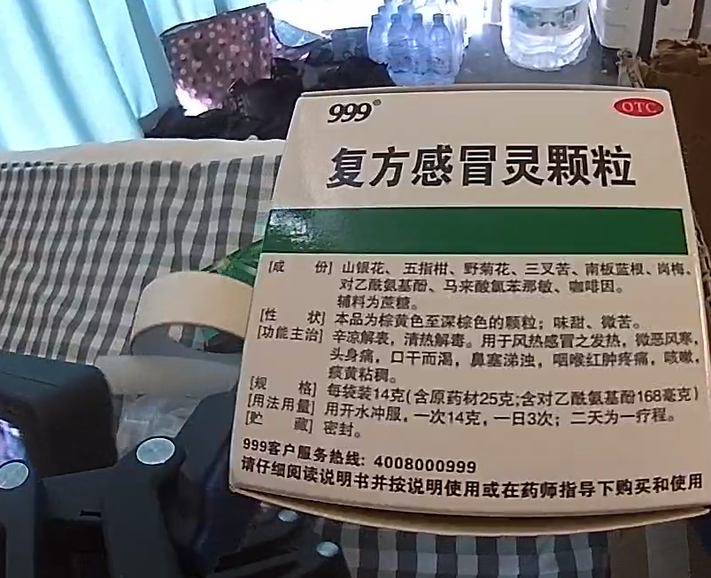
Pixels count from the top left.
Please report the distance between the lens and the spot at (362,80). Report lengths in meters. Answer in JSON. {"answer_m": 1.449}
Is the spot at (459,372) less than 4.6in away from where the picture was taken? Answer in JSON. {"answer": true}
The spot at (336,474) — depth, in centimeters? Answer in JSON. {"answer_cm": 7.9}
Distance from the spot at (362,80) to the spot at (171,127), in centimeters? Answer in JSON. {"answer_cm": 56.2}
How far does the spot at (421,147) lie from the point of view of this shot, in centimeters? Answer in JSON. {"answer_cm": 9.4}
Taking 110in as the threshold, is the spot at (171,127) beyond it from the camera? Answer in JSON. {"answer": false}
